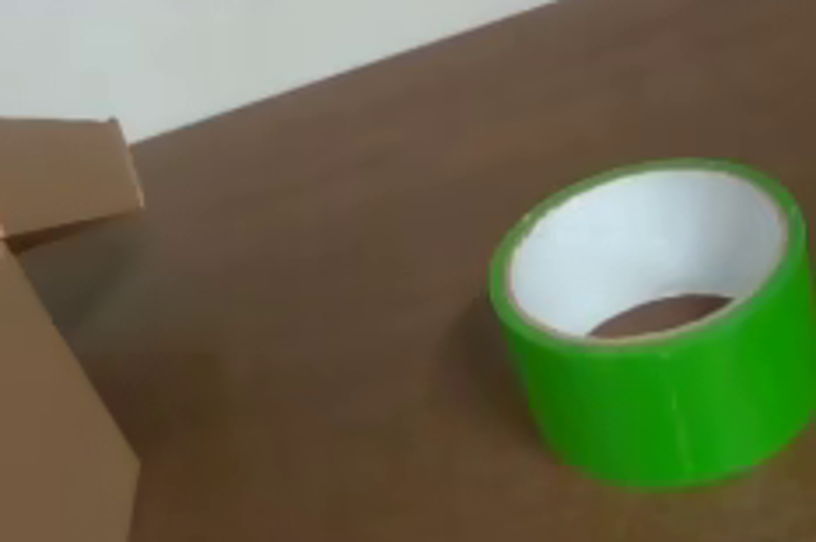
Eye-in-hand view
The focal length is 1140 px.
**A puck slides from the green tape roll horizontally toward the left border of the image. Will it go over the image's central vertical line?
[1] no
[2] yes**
[2]

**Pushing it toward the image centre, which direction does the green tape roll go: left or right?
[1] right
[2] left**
[2]

